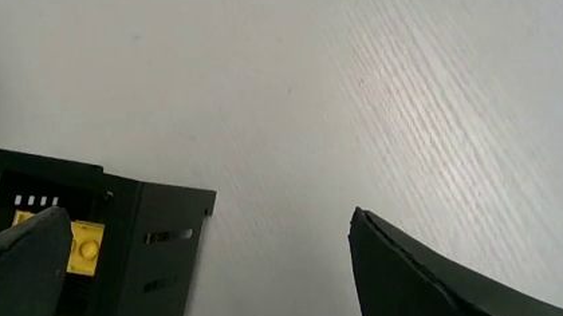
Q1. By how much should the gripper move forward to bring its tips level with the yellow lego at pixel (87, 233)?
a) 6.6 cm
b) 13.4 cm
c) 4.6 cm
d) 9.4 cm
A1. d

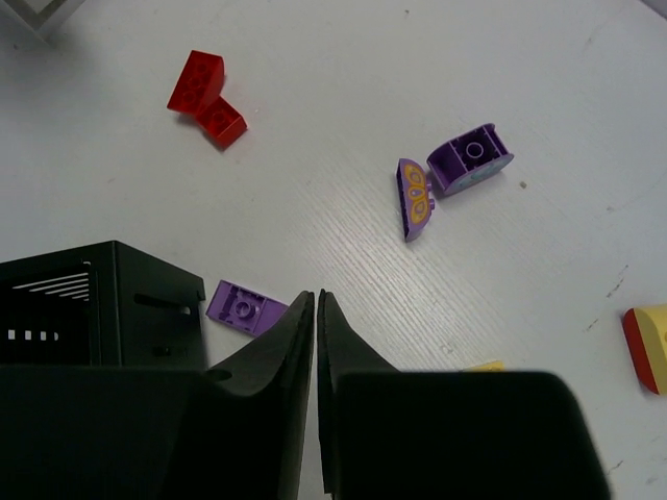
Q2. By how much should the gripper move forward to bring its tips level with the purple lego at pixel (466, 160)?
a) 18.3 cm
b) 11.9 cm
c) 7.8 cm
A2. a

